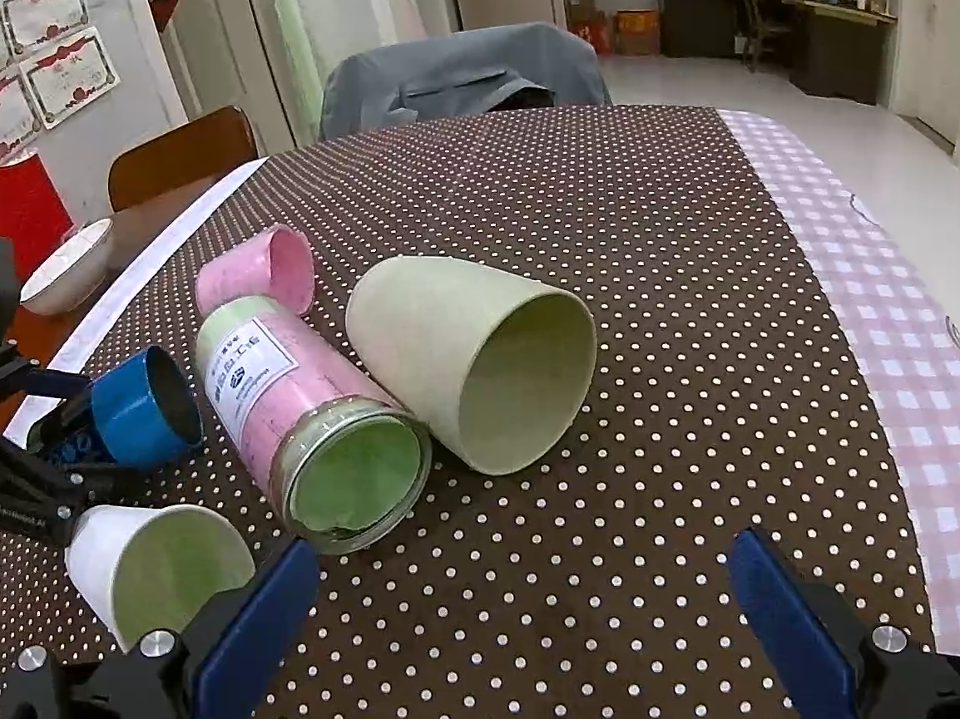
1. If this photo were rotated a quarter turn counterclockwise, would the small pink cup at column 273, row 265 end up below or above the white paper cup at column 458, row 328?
Below.
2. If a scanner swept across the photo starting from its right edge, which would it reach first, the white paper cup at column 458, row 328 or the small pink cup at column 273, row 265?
The white paper cup.
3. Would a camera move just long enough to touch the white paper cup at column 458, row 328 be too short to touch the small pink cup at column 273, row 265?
Yes.
